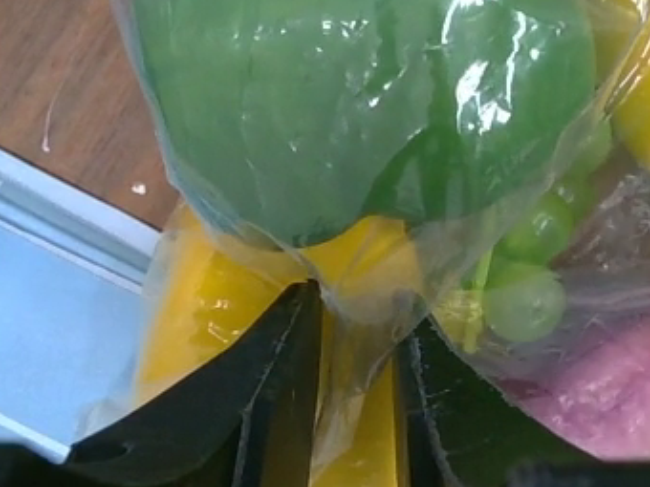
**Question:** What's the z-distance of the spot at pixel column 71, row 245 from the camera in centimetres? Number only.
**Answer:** 20.6

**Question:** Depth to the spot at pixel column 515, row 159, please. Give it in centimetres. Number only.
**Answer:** 15.6

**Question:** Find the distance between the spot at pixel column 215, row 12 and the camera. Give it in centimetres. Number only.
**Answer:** 15.8

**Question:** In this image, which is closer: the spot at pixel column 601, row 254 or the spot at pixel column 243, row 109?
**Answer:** spot at pixel column 243, row 109

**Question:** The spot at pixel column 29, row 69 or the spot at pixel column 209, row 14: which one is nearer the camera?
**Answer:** spot at pixel column 209, row 14

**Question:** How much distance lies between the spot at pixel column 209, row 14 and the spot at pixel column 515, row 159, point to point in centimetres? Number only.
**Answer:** 7.2

